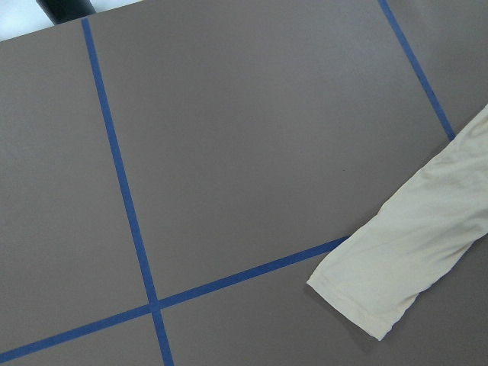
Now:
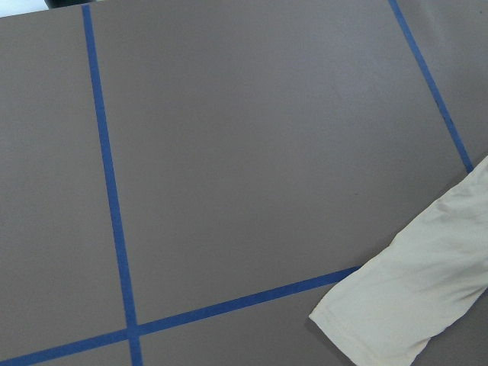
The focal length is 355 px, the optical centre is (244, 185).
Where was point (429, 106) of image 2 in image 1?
[411, 81]
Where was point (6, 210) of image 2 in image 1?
[36, 211]
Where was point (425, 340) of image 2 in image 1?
[414, 296]
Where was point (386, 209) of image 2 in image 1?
[373, 181]
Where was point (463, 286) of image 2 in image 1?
[447, 246]
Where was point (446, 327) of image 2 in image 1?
[432, 283]
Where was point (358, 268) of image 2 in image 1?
[348, 237]
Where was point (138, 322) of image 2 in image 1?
[158, 298]
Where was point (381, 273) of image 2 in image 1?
[370, 239]
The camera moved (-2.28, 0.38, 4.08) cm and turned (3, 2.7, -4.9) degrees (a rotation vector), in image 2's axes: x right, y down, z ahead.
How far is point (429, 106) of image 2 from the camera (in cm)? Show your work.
In image 1: (411, 81)
Lens distortion: small
Corrected for the turn = (411, 81) rotated by (-3, -2.7, 4.9) degrees = (396, 116)
Parallax in x = 396 - 429 = -33 px
Pixels from centre = 396 - 244 = 152 px
Depth = (focal length * move right - pixels from centre * move ahead) / parallax = (355 * (-2.28) - 152 * 4.08) / (-33) = (-809.4 - 620.16) / (-33) = -1429.56 / (-33) = 43.3 cm
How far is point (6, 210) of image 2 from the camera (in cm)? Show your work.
In image 1: (36, 211)
Lens distortion: small
Corrected for the turn = (36, 211) rotated by (-3, -2.7, 4.9) degrees = (10, 212)
Parallax in x = 10 - 6 = 4 px, too small to triangulate
Depth by eye: about 36.4 cm
